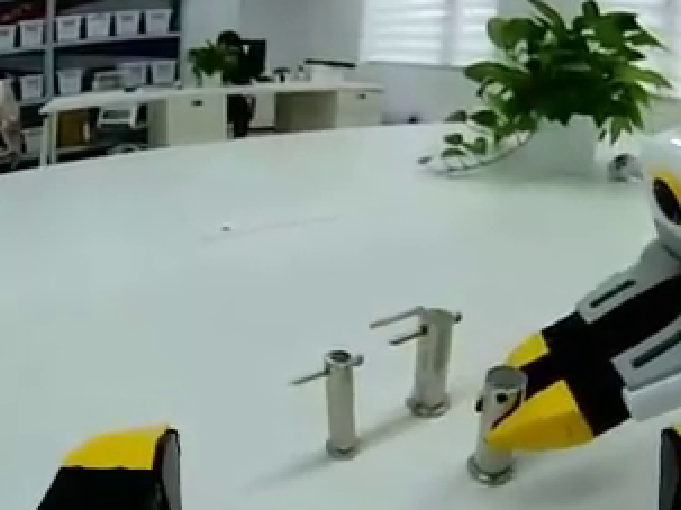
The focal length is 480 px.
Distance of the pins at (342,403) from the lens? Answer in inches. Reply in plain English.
The pins at (342,403) sits 9.0in from the camera.
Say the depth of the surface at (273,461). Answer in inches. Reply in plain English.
The depth of the surface at (273,461) is 9.3in.
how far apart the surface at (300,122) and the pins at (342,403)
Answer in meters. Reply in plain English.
The surface at (300,122) and the pins at (342,403) sit about 3.721m from each other.
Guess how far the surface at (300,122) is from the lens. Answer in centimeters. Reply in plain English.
The range from the camera to the surface at (300,122) is 375.4cm.
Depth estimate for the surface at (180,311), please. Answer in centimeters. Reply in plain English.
Measured from the camera, the surface at (180,311) is 38.0cm away.
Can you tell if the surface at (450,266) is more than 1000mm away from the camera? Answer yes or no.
No.
